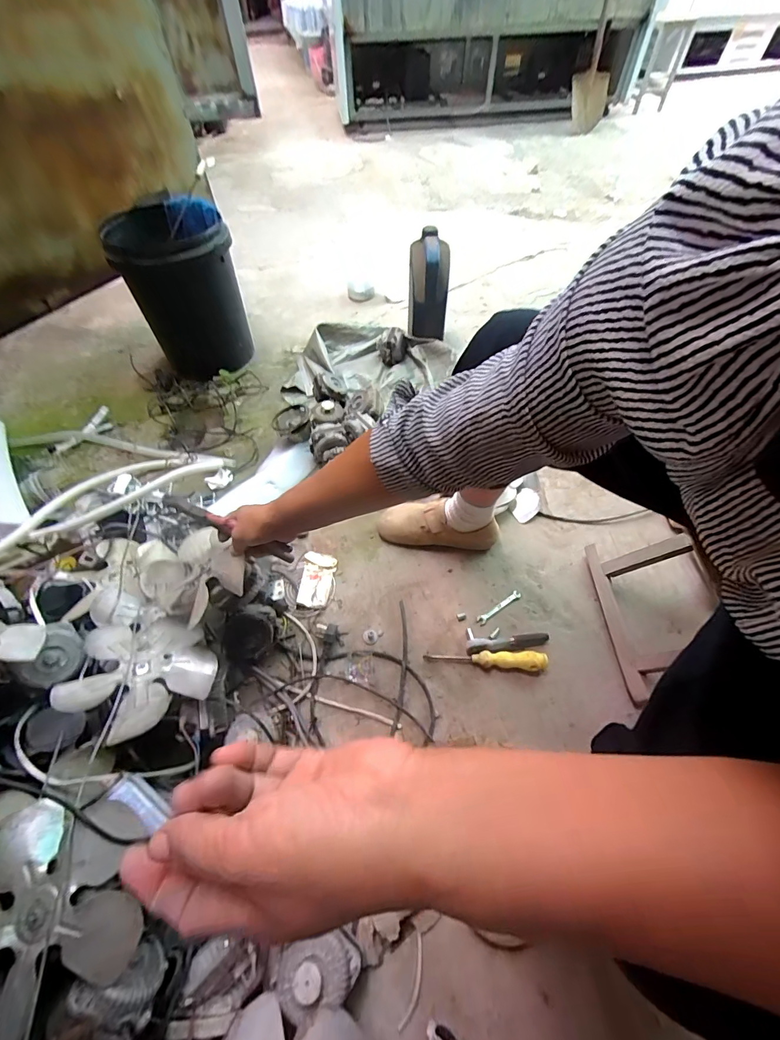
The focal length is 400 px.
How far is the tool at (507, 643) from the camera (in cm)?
71.0
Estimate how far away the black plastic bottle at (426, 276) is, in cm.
107.4
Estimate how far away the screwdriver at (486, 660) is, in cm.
68.6
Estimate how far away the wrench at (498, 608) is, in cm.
75.2
